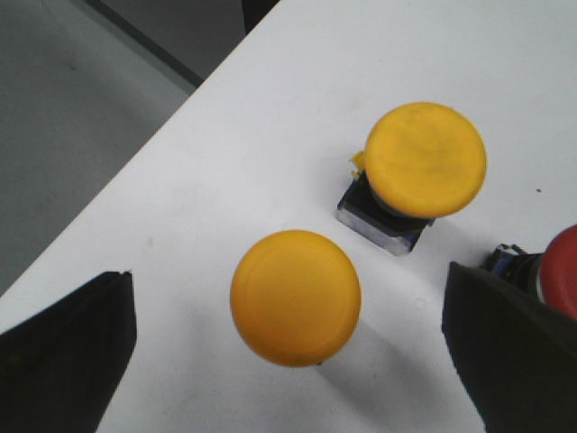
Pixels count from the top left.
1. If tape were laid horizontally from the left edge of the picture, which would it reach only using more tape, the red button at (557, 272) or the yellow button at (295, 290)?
The red button.
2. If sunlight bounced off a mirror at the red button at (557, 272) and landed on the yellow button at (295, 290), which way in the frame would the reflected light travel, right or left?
Left.
